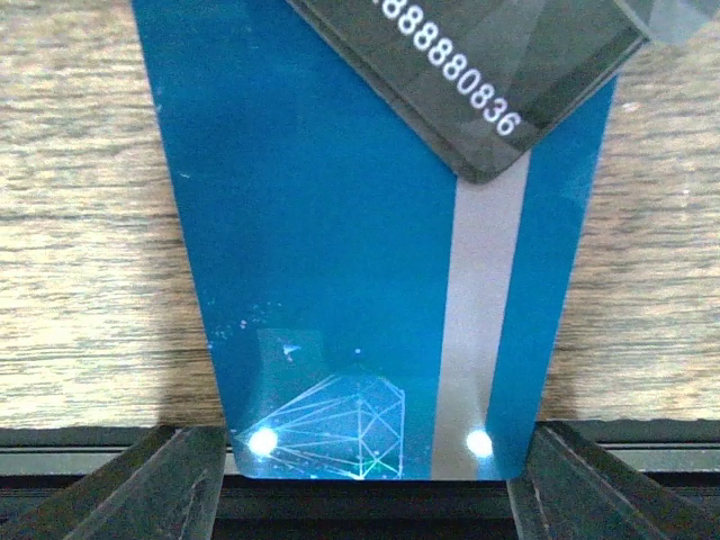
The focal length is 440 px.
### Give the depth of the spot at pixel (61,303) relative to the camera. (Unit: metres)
It's roughly 0.07 m from the lens.

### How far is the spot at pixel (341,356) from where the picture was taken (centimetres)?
I'd say 7 cm.

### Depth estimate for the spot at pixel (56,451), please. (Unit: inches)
Around 4 in.

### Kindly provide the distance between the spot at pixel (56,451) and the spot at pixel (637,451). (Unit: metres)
Estimated: 0.14 m.

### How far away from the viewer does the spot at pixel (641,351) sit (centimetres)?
Looks like 7 cm.

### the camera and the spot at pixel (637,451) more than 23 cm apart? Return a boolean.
false

